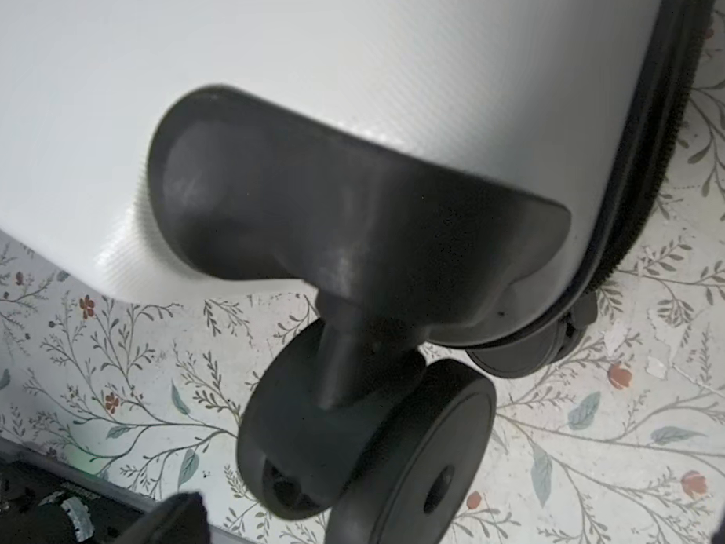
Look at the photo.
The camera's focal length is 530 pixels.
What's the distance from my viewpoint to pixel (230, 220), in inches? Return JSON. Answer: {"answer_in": 4}
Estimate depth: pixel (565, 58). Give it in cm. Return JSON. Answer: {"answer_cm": 9}
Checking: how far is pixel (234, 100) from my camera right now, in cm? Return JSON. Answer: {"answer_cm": 10}
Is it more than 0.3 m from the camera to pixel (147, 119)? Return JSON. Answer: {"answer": false}
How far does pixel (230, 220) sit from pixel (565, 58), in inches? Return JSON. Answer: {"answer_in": 3}
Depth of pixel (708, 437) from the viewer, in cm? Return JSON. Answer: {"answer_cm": 23}
